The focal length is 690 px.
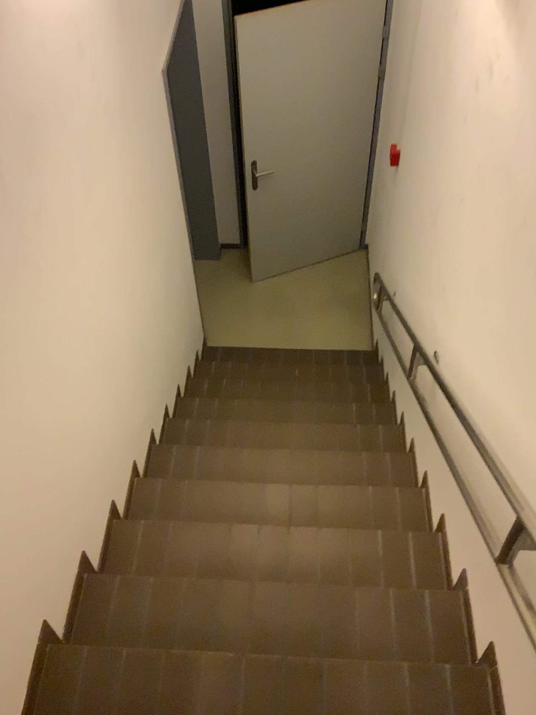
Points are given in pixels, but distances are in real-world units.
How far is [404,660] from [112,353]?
1.39 m

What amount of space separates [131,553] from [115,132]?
1486 mm

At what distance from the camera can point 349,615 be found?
2.11m

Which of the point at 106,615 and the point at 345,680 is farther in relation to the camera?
the point at 106,615

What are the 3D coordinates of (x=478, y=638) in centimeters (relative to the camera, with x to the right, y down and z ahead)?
(57, 76, 187)

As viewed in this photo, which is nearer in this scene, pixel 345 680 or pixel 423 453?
pixel 345 680

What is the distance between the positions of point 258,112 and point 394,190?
37.8 inches

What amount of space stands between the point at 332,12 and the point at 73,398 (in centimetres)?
297

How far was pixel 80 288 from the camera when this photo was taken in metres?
2.09

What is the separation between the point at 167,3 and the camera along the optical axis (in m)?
3.44

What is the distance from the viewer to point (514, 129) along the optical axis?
1.66 metres

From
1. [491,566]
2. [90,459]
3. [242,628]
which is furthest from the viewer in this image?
[90,459]

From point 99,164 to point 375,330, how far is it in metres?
2.74

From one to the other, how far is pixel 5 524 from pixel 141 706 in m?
0.59

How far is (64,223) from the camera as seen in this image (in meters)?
1.93

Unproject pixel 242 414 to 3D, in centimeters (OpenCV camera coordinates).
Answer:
(-14, 30, 361)

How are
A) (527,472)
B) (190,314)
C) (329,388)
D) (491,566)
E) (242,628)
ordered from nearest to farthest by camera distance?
(527,472) < (491,566) < (242,628) < (329,388) < (190,314)

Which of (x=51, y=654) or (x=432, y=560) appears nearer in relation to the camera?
(x=51, y=654)

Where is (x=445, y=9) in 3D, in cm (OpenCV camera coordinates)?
(65, -126, 249)

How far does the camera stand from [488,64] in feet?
6.22

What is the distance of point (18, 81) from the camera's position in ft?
5.30

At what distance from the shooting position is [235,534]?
252 cm

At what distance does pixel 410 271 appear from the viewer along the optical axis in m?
3.36
